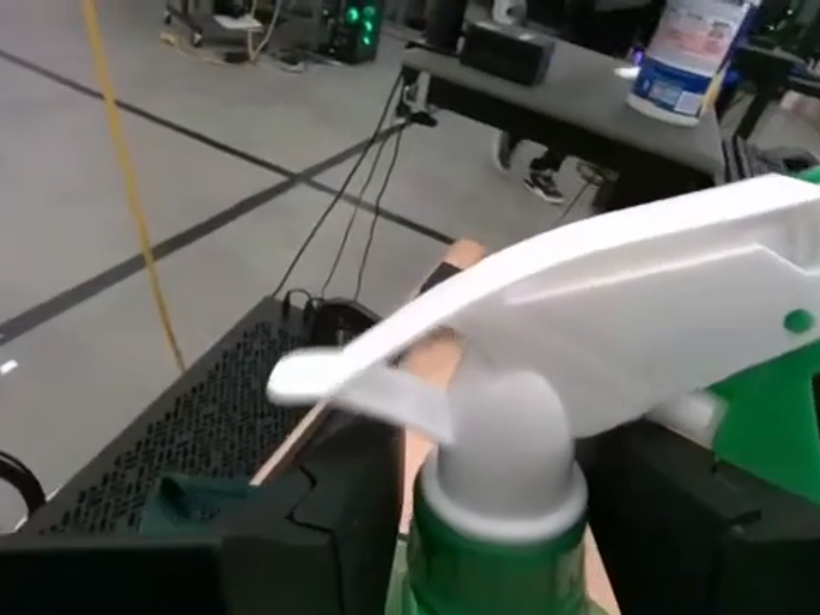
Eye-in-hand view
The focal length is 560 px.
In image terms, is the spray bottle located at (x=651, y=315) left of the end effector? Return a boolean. False
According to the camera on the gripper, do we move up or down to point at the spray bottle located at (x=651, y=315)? Up
